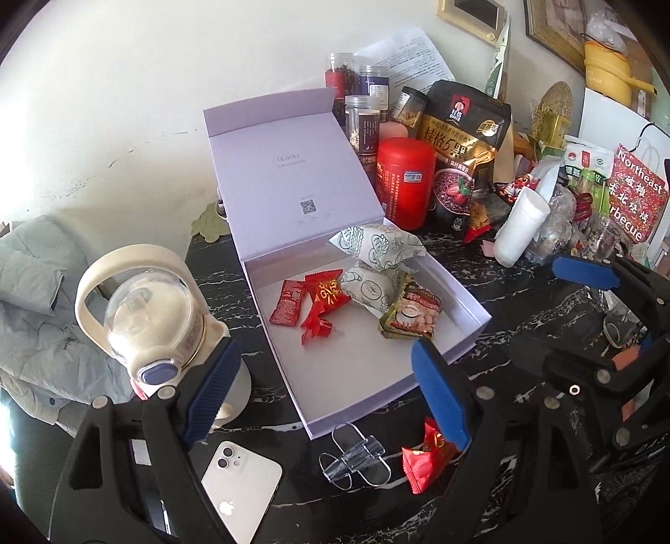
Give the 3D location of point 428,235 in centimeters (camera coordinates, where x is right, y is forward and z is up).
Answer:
(18.7, 44.8, 6.0)

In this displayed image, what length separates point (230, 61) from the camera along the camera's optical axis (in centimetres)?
36.8

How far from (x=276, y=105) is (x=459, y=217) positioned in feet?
1.232

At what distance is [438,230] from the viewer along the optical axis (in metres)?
0.459

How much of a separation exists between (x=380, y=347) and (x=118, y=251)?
27.4 centimetres

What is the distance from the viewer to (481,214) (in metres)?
0.418

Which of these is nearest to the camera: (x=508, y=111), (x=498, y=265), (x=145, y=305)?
(x=145, y=305)

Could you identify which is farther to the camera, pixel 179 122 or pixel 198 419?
pixel 179 122

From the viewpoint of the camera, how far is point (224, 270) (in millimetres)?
402

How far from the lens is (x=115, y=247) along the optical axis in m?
0.562

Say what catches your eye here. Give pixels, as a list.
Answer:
- white phone [239,486]

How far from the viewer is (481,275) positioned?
14.47 inches

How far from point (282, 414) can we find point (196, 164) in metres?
0.534

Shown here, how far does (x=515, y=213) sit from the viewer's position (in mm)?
332

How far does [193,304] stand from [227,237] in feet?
1.089

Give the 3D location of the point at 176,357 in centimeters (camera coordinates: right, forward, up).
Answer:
(-9.4, 13.4, -5.6)

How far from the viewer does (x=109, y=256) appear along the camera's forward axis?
0.113 metres

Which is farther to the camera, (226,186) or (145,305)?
(226,186)
